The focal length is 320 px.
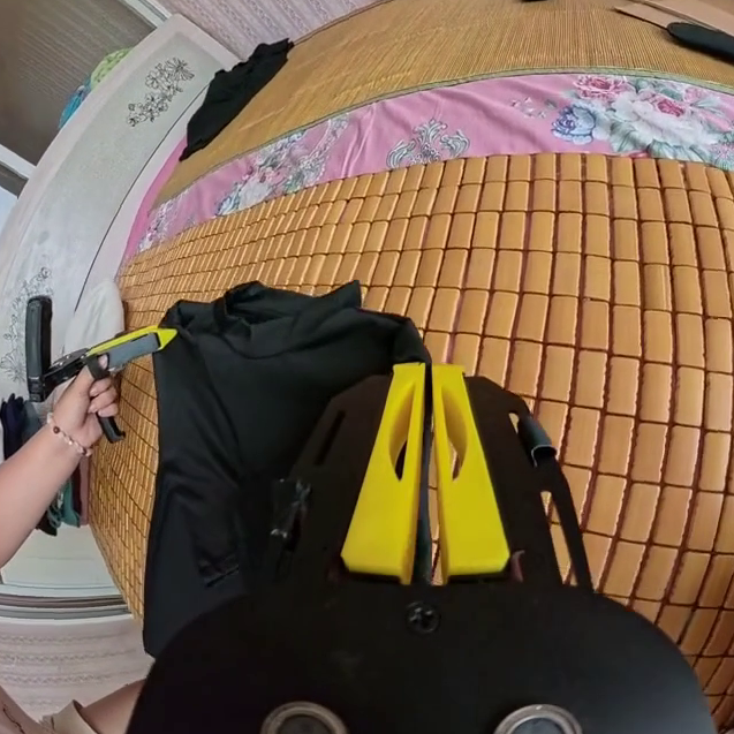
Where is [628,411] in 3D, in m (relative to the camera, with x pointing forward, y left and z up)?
(0.183, -0.186, -0.033)

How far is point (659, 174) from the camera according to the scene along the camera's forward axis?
0.195 meters

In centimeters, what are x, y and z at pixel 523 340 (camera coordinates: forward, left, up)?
(24.2, -12.6, 2.2)

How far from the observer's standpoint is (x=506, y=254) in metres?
0.269

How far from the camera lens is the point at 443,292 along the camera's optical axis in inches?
11.56

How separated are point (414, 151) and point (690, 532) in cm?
50.4

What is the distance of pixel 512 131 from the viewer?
30.2cm

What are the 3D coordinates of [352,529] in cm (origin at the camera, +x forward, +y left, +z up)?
(6.5, 0.4, -3.4)

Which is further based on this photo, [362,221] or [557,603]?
[362,221]

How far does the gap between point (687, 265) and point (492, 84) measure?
37.7 centimetres

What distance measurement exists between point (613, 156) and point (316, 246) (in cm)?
37.1

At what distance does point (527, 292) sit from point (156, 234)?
3.902ft

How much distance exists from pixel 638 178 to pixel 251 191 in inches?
25.74

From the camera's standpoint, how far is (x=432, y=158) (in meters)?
0.354

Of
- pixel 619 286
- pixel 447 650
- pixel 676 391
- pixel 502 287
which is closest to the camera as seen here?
pixel 447 650

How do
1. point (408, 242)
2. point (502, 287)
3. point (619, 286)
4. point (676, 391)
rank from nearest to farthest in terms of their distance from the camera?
point (676, 391)
point (619, 286)
point (502, 287)
point (408, 242)

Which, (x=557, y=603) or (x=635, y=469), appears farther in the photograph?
(x=635, y=469)

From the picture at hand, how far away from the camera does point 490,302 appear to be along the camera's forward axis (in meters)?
0.266

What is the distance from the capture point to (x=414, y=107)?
0.409 m

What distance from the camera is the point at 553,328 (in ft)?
0.752

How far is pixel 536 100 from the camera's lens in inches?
11.58

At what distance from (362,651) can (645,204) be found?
0.355 m

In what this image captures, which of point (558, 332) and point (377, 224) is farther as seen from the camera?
point (377, 224)
